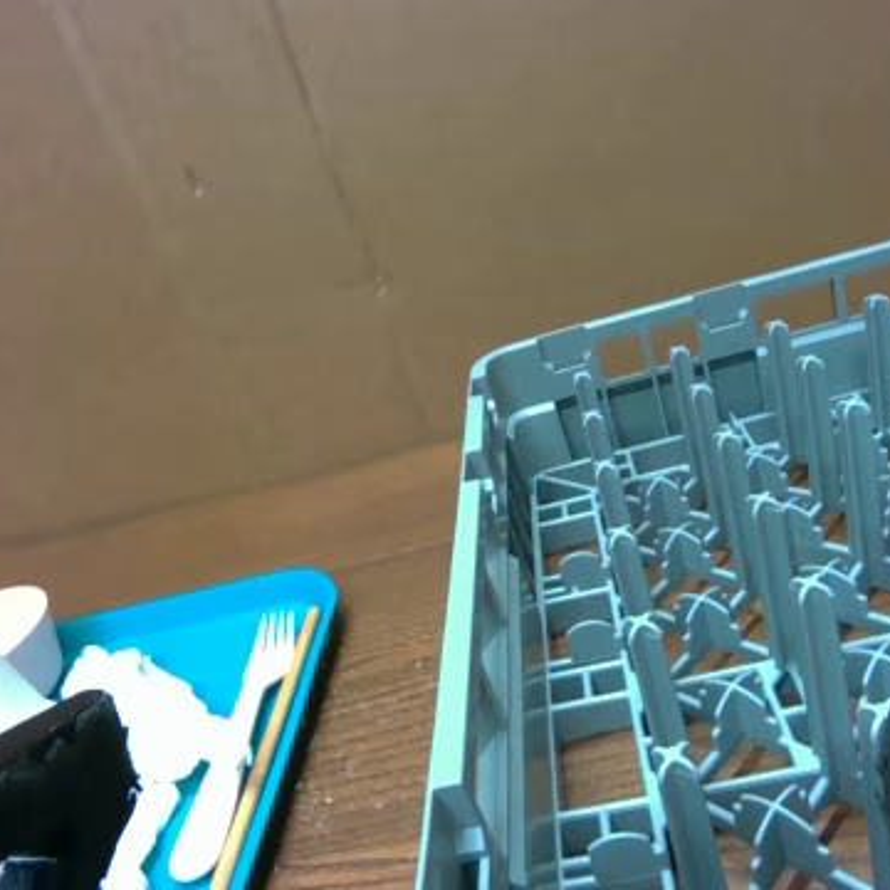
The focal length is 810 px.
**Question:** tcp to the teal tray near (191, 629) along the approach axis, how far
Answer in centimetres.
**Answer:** 32.6 cm.

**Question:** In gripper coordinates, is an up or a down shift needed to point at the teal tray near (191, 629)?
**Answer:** Down.

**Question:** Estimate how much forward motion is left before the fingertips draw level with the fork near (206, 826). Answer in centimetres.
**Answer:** 16.6 cm.

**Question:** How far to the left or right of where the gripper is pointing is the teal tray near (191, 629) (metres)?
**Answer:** Left 0.195 m.

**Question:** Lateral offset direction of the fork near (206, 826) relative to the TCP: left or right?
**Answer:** Left.

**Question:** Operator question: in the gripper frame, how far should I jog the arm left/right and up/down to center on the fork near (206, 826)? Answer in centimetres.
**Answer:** Left 12.7 cm, then down 21.6 cm.

